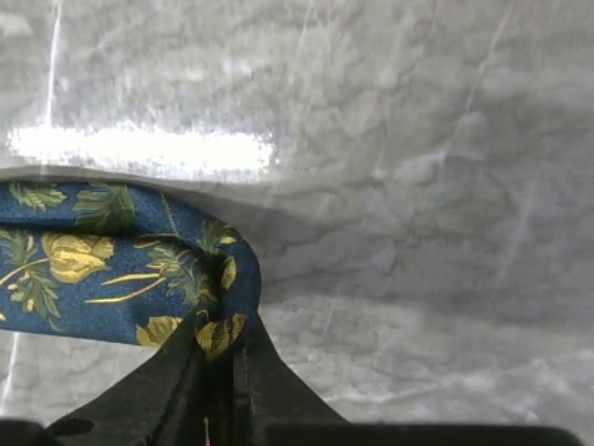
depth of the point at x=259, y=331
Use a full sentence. The range from the camera to the point at x=259, y=331 is 12.4 cm.
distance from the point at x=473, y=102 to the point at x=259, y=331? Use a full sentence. The Euclidean distance from the point at x=473, y=102 to the point at x=259, y=331 measures 6.8 cm.
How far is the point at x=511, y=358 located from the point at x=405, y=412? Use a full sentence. Going straight from the point at x=511, y=358 to the point at x=405, y=412 covers 3.6 cm.
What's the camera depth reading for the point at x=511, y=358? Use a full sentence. From the viewpoint of this photo, the point at x=511, y=358 is 15.9 cm away.
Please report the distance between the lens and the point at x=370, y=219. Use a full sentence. Looking through the camera, the point at x=370, y=219 is about 14.8 cm away.
